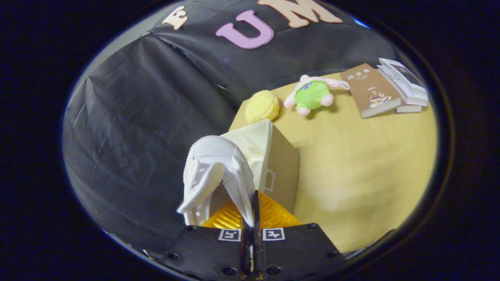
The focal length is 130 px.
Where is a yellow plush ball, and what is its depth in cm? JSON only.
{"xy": [261, 106], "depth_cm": 47.7}
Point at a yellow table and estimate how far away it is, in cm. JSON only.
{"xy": [359, 167], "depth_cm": 23.2}
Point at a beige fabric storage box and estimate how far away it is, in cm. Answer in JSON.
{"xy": [279, 160], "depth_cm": 25.2}
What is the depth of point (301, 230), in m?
0.062
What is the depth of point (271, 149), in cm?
23.3
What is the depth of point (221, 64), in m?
0.709
